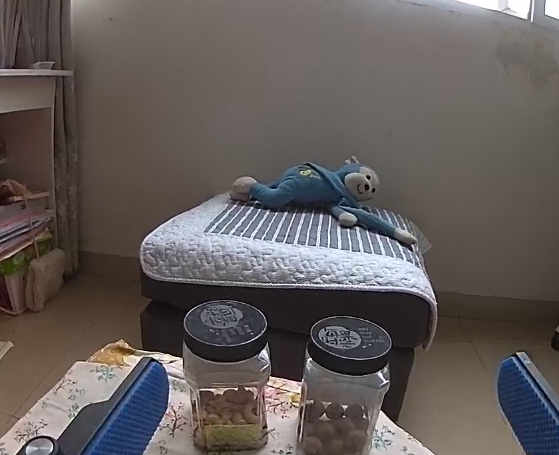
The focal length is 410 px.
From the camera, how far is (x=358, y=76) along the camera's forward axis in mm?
1175

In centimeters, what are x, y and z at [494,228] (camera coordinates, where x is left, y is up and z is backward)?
(-72.2, 0.4, -125.1)

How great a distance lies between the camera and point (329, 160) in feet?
4.13

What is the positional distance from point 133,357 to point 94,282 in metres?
0.91

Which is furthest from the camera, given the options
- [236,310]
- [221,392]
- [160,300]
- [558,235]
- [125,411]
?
[558,235]

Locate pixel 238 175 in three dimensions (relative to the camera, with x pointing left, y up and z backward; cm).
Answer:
(13.2, 16.5, -130.3)

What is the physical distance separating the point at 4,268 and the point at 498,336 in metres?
1.62

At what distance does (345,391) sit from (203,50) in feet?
3.69

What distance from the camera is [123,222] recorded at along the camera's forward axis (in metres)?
1.40

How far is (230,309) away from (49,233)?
105.2cm

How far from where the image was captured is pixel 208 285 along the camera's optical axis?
74.3cm

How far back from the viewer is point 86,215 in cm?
140.6

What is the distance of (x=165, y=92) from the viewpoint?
125.3 centimetres

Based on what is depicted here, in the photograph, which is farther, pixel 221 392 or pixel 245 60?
pixel 245 60

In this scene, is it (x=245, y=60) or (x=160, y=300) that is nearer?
(x=160, y=300)

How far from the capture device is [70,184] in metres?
1.32

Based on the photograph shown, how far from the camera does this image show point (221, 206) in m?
1.01

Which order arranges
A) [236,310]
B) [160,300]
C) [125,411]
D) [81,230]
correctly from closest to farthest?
[125,411] < [236,310] < [160,300] < [81,230]

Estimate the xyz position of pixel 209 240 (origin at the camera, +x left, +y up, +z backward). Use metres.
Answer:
(0.136, -0.024, -0.787)

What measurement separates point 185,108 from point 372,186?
0.65 meters

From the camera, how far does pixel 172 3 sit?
3.832 ft

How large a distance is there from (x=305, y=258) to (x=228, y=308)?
294 mm
